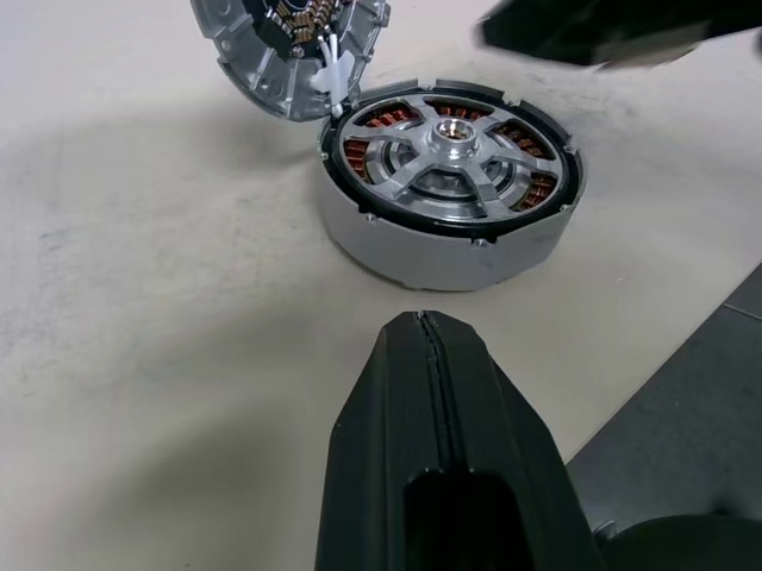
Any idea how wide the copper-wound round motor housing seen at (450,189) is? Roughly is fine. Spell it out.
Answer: nine centimetres
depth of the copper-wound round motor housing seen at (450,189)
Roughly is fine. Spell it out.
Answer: sixteen centimetres
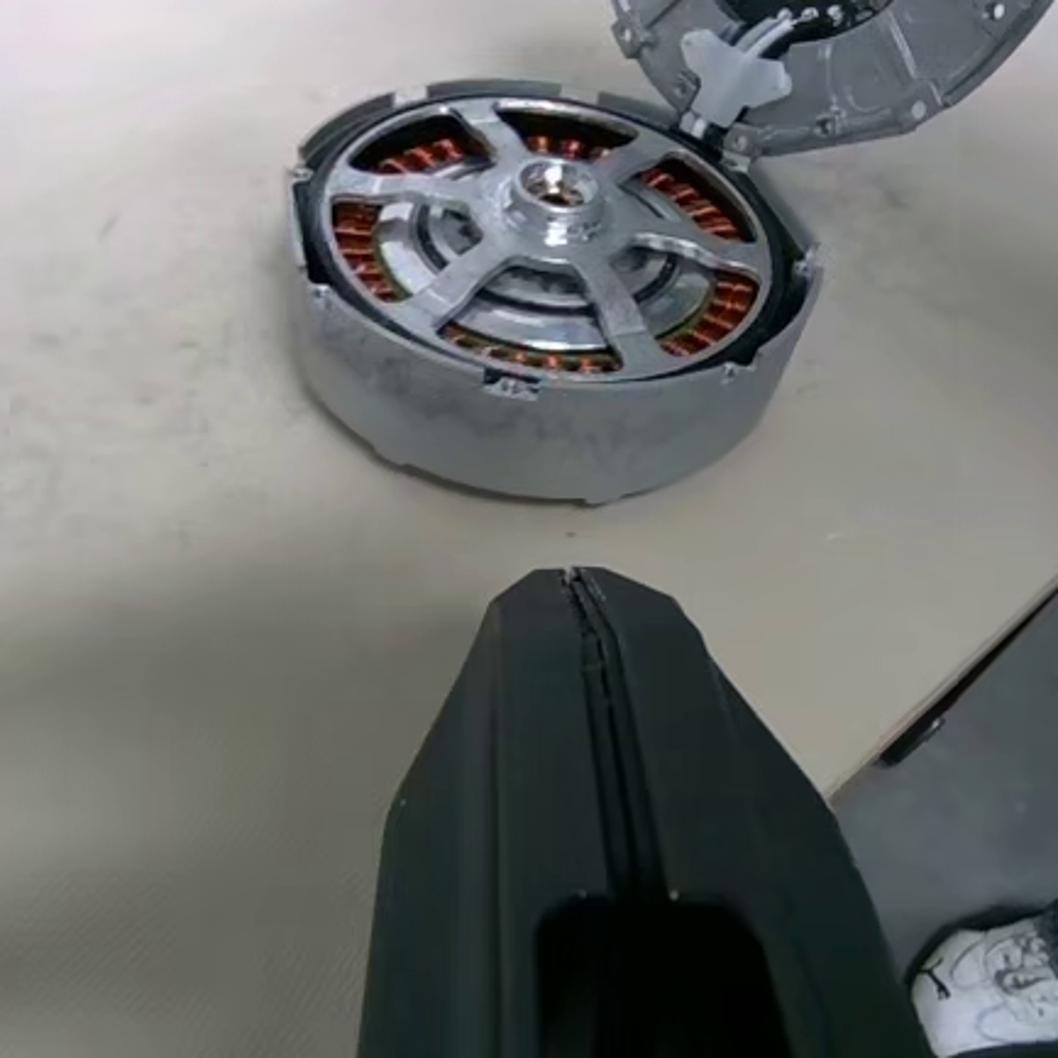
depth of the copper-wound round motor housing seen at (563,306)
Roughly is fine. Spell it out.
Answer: sixteen centimetres
